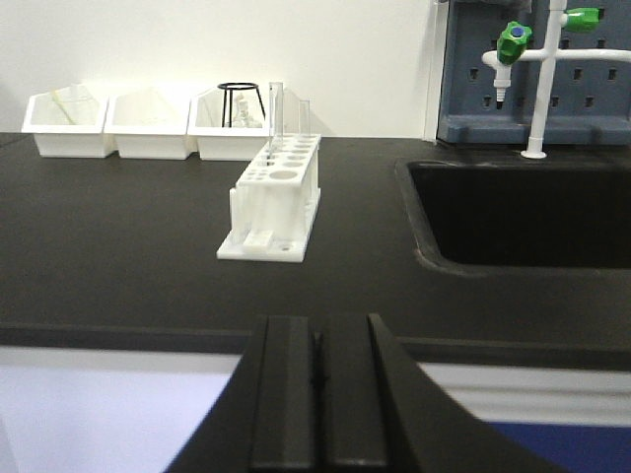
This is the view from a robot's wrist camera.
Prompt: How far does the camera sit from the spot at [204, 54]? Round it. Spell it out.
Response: one hundred eight centimetres

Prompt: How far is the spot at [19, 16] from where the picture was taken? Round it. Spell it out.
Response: one hundred nine centimetres

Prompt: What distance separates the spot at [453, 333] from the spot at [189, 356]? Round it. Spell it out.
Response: twenty-four centimetres

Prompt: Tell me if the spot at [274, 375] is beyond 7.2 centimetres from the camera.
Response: yes

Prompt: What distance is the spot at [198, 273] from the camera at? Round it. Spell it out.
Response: fifty-three centimetres

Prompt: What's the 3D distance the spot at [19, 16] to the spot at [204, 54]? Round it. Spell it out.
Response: forty-two centimetres

